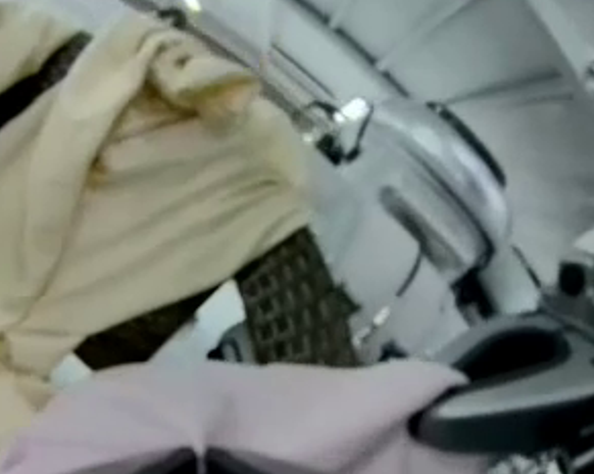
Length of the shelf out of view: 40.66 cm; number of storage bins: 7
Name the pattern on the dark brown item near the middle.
A woven, grid-like pattern
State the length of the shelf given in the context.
40.66 cm
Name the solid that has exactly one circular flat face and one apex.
A cone
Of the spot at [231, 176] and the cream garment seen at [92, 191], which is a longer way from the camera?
The spot at [231, 176]
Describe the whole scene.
Soft fabrics, one cream and one pale pink, lie in the left and lower parts of a tilted, blurry view. A dark brown item with a woven look sits between them, and grey and silver equipment is on the right. Pale surfaces and long bars fill the background.
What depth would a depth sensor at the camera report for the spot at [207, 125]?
About 25.2 cm
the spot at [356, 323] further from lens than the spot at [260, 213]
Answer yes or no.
Yes
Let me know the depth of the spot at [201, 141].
About 24.7 cm
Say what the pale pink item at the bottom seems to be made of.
It seems to be made of soft fabric.
